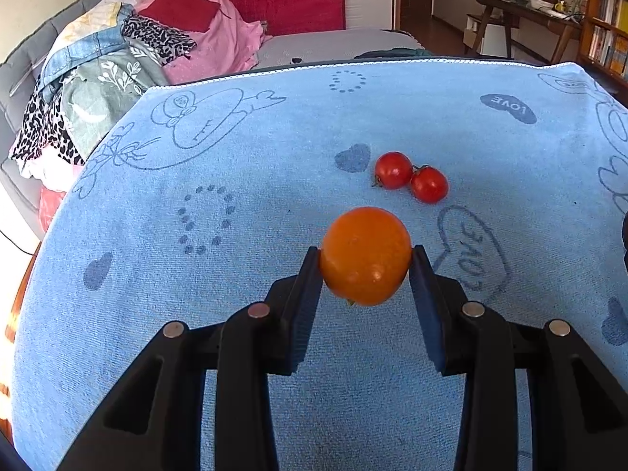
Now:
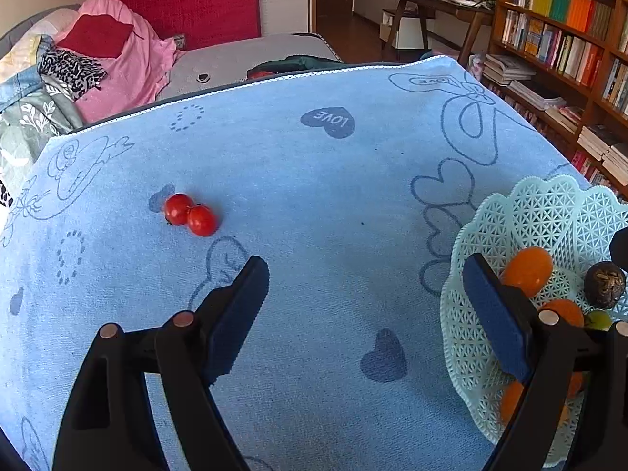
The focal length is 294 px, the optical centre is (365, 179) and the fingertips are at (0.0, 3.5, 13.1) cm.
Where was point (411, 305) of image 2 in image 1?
[625, 277]
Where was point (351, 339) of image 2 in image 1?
[593, 307]
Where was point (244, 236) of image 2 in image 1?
[475, 206]
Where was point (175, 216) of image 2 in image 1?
[395, 177]
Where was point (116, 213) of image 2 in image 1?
[287, 169]
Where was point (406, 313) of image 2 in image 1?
[624, 284]
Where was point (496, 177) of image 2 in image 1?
out of view
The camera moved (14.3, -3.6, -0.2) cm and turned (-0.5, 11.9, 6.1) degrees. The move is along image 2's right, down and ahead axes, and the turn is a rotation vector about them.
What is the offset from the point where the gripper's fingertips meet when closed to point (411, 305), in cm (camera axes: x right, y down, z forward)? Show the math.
Same point in image 1: (625, 277)
Lens distortion: too large to triangulate
Estimated depth ≈ 19.6 cm
Right of the camera ≈ 3.3 cm
Down from the camera ≈ 9.0 cm
Offset = (right, down, depth) - fingertips = (3.3, 9.0, 19.6) - (0.0, 3.5, 13.1) = (3.3, 5.5, 6.5) cm
Between the fingers? no
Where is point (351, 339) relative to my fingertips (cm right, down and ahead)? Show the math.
Same point in image 1: (593, 307)
Lens distortion: too large to triangulate
Estimated depth ≈ 17.6 cm
Right of the camera ≈ -0.9 cm
Down from the camera ≈ 10.7 cm
Offset = (right, down, depth) - fingertips = (-0.9, 10.7, 17.6) - (0.0, 3.5, 13.1) = (-0.9, 7.2, 4.5) cm
Between the fingers? no
